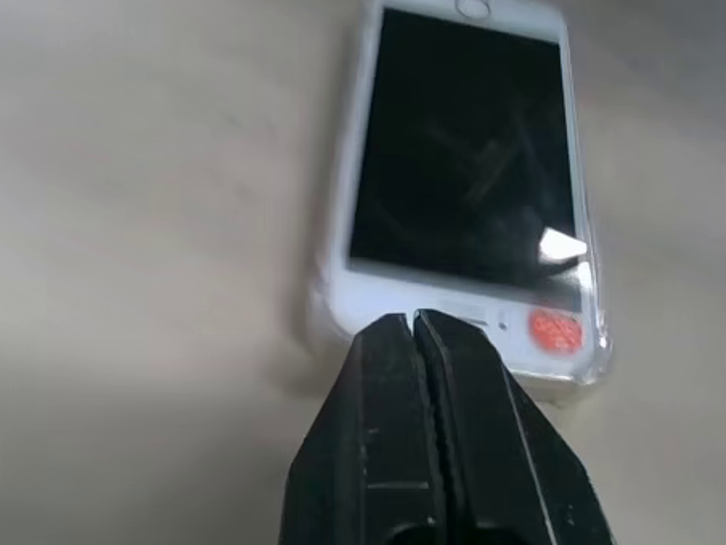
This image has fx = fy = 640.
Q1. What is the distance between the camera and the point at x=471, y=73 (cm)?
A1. 16 cm

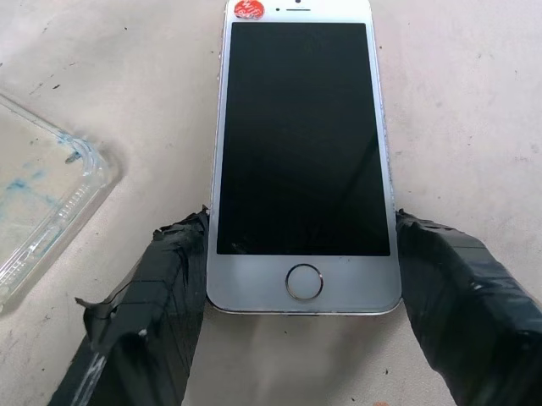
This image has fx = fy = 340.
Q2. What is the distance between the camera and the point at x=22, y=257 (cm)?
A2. 10 cm

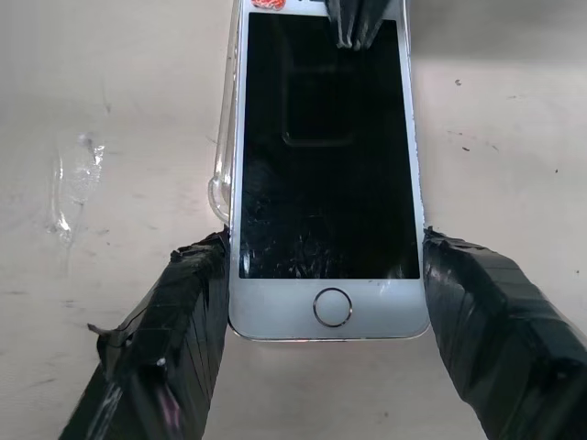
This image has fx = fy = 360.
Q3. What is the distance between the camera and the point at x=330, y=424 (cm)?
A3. 10 cm

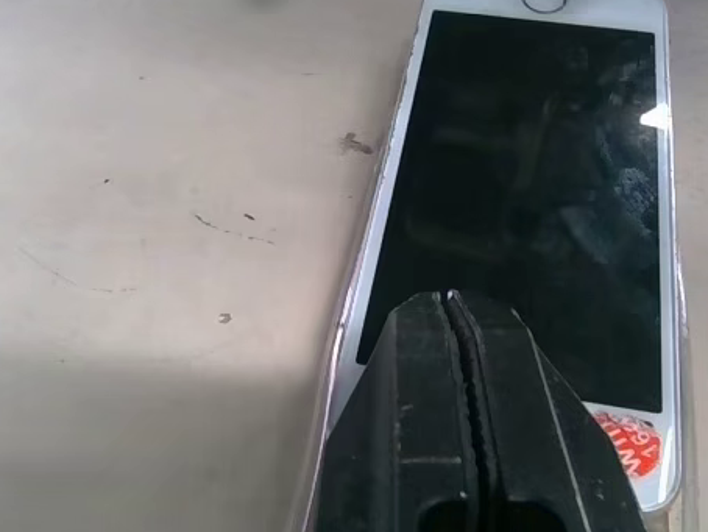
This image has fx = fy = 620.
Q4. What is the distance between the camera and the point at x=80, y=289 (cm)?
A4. 13 cm

